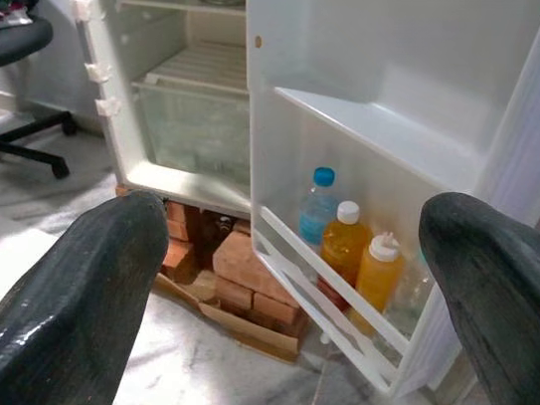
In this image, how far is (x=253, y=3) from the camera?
1.604 feet

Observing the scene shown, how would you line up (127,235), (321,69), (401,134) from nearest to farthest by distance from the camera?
1. (127,235)
2. (401,134)
3. (321,69)

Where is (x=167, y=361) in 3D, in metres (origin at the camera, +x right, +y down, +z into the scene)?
(-0.223, 0.345, 0.882)

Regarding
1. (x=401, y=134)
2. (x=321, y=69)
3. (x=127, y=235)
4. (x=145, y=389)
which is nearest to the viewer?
(x=127, y=235)

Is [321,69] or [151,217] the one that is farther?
[321,69]

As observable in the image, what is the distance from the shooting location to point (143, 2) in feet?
2.579

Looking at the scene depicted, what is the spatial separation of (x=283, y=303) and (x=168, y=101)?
50.7cm

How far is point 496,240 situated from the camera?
73 millimetres

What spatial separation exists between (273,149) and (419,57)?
10.09 inches

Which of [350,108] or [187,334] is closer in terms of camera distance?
[350,108]

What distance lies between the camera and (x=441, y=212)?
3.55 inches

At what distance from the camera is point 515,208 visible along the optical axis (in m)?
0.343

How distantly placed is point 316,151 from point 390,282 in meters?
0.206

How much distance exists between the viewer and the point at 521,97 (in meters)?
0.278

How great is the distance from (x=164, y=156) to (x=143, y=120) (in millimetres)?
102

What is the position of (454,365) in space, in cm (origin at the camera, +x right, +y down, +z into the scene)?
(23.8, 21.0, 52.5)

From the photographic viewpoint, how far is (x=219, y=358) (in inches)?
34.99

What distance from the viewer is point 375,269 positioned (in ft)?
1.756

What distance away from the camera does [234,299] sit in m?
0.904

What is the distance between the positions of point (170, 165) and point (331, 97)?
23.72 inches

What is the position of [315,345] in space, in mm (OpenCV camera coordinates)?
(101, 322, 915)

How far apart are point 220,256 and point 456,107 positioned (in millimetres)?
592

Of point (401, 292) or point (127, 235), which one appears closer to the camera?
point (127, 235)
